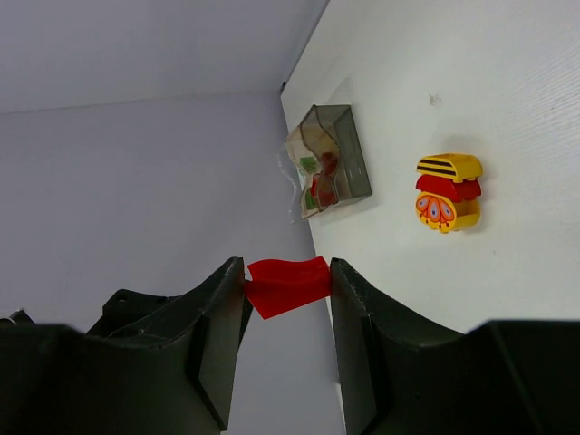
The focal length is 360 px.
Please report the distance between the lens and the spot at column 478, row 276. Report lengths in centimetres.
37.6cm.
Between the spot at column 364, row 387 and the spot at column 229, row 350, which is at greater depth?
The spot at column 229, row 350.
Depth of the spot at column 68, row 203 from the viewer? Report lengths in centimetres.
74.7cm.
